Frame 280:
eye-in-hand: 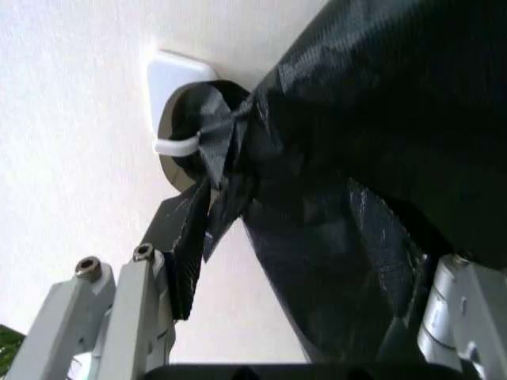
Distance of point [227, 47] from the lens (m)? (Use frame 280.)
0.149 m.
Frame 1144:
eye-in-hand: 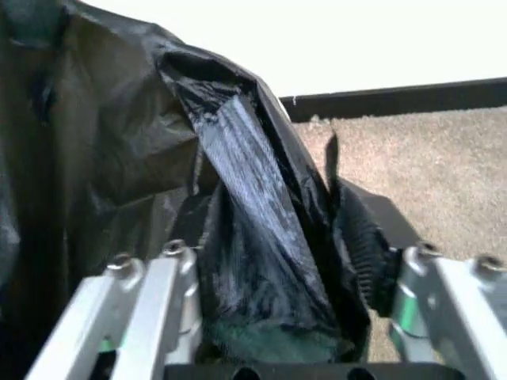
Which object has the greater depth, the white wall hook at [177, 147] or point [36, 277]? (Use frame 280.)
Point [36, 277].
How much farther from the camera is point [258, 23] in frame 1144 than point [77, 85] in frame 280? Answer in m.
0.268 m.
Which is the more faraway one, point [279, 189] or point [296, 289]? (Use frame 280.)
Point [296, 289].
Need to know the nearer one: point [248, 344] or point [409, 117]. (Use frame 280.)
Point [409, 117].
